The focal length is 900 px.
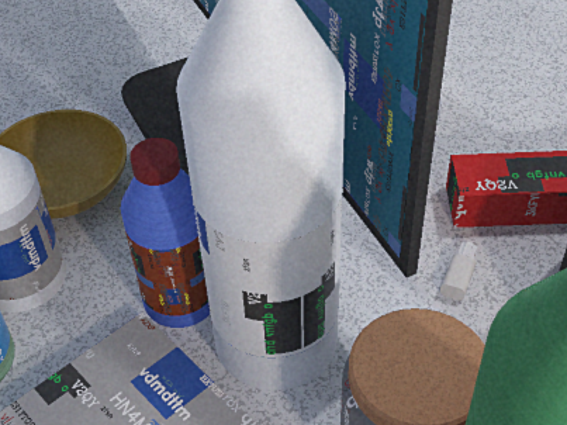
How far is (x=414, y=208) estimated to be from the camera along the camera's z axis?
528mm

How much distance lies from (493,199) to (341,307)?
143 millimetres

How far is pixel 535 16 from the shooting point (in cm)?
89.1

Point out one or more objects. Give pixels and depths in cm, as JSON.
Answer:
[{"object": "plug", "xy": [459, 272], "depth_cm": 65.9}, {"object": "bottle", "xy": [165, 235], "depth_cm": 57.5}, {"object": "bowl", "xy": [69, 156], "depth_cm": 76.9}]

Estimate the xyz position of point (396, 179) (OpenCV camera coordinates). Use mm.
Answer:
(67, -20, 535)

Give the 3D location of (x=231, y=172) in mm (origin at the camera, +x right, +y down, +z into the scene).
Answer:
(-27, -21, 462)

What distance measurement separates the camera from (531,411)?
32.9 cm

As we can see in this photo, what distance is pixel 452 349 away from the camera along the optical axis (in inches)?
19.81

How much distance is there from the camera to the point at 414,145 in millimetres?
499

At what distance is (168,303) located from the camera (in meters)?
0.63

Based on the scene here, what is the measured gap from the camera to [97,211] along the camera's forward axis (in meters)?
0.73

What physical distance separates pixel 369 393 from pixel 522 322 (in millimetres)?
163

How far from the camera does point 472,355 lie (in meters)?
0.50
